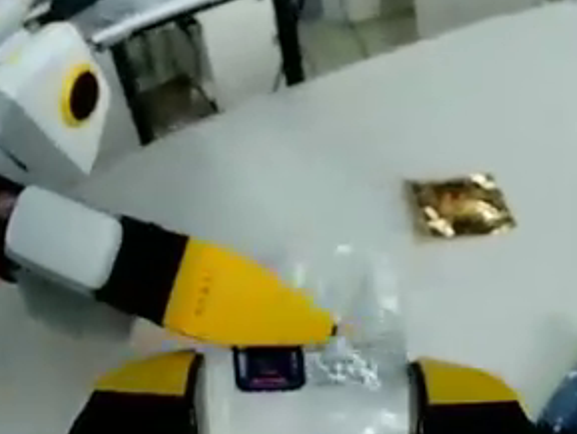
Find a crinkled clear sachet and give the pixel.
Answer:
(346, 343)

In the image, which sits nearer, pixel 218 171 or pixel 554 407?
pixel 554 407

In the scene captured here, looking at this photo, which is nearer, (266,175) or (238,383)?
(238,383)

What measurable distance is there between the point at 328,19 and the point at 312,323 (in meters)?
3.640

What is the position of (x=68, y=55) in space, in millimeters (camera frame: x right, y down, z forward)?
(-89, -62, 144)

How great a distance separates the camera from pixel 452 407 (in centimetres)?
7.6

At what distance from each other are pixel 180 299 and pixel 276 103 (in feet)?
1.191

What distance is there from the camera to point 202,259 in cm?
11.1

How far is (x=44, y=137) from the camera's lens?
143 mm

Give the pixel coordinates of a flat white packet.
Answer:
(312, 417)

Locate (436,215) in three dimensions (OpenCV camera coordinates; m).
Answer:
(0.092, 0.000, 0.253)

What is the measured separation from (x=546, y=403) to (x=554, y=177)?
0.178 meters

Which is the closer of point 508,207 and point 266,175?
point 508,207

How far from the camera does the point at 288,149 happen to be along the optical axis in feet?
1.165

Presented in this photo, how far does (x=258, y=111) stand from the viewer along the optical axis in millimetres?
430

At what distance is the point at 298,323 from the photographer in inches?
4.59

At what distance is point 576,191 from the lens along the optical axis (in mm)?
244

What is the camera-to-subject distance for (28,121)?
13.2 cm

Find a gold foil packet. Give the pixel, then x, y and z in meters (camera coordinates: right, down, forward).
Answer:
(460,205), at (0.110, -0.006, 0.256)

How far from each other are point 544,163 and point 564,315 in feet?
0.475
